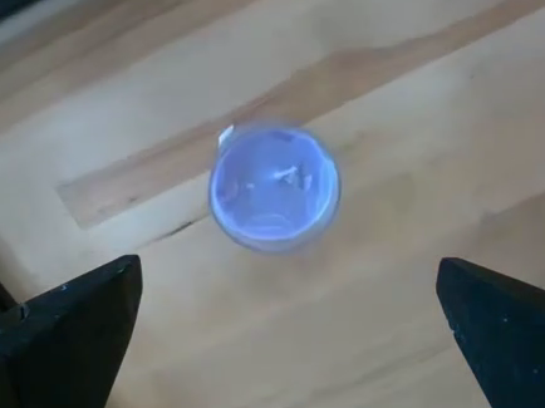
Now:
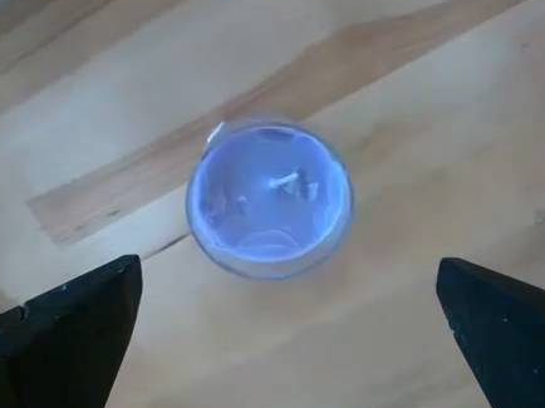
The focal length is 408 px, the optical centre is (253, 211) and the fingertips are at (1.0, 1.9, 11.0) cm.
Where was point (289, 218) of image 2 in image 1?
[288, 204]
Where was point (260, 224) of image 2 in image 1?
[264, 208]
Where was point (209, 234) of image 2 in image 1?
[222, 215]
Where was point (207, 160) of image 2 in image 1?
[224, 154]
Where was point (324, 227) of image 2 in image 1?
[316, 212]
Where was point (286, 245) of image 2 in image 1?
[285, 226]
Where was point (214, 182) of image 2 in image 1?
[229, 174]
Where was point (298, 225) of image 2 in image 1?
[294, 210]
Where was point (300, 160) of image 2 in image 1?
[299, 156]
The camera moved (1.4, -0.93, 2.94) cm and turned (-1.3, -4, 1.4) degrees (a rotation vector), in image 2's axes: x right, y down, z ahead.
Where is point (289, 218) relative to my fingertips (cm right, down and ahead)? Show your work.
Match in image 1: (288, 204)
Lens distortion: small
Without the rotation = (288, 204) rotated by (1.3, 4, -1.4) degrees = (317, 193)
Disparity in x = 317 - 289 = 28 px
Pixels from centre = 317 - 253 = 64 px
Depth = (focal length × move right - pixels from centre × move ahead) / disparity = (408 × 1.4 - 64 × 2.94) / 28 = (571.2 - 188.16) / 28 = 383.04 / 28 = 13.7 cm
Right of the camera = (x - centre x) × depth / focal length = (289 - 253) × 13.7 / 408 = 1.2 cm
Down from the camera = (y - centre y) × depth / focal length = (218 - 211) × 13.7 / 408 = 0.2 cm
From the fingertips = (right, down, depth) - fingertips = (1.2, 0.2, 13.7) - (1.0, 1.9, 11.0) = (0.2, -1.7, 2.7) cm
Between the fingers? no
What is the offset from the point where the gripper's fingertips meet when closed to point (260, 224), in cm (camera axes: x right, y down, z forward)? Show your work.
Match in image 1: (264, 208)
Lens distortion: small
Without the rotation = (264, 208) rotated by (1.3, 4, -1.4) degrees = (292, 198)
Disparity in x = 292 - 260 = 32 px
Pixels from centre = 292 - 253 = 39 px
Depth = (focal length × move right - pixels from centre × move ahead) / disparity = (408 × 1.4 - 39 × 2.94) / 32 = (571.2 - 114.66) / 32 = 456.54 / 32 = 14.3 cm
Right of the camera = (x - centre x) × depth / focal length = (260 - 253) × 14.3 / 408 = 0.2 cm
Down from the camera = (y - centre y) × depth / focal length = (224 - 211) × 14.3 / 408 = 0.5 cm
From the fingertips = (right, down, depth) - fingertips = (0.2, 0.5, 14.3) - (1.0, 1.9, 11.0) = (-0.8, -1.4, 3.3) cm
Between the fingers? no
